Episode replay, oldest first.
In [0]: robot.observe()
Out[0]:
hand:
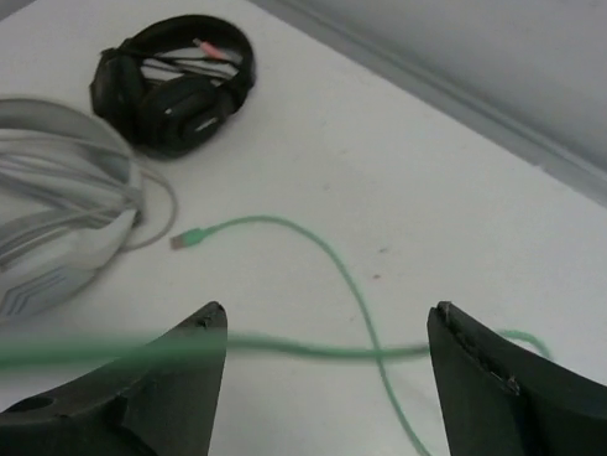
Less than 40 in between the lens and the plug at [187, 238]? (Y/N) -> Y
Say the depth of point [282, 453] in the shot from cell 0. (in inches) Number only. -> 14
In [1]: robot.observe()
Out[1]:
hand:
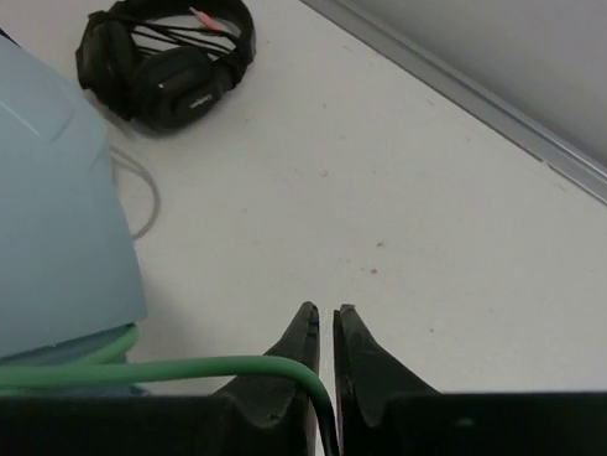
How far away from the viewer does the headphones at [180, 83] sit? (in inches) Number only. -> 17
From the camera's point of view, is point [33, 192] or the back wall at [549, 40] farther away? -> back wall at [549, 40]
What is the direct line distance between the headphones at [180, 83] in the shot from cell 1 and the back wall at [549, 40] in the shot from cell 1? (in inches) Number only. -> 14
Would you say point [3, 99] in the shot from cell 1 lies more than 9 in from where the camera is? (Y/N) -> N
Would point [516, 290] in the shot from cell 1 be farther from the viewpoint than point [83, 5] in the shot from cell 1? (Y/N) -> N
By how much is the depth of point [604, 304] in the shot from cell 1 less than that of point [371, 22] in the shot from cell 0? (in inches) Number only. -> 8
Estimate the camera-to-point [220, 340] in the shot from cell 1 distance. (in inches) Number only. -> 15
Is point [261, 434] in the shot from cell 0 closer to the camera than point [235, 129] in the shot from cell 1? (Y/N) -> Y
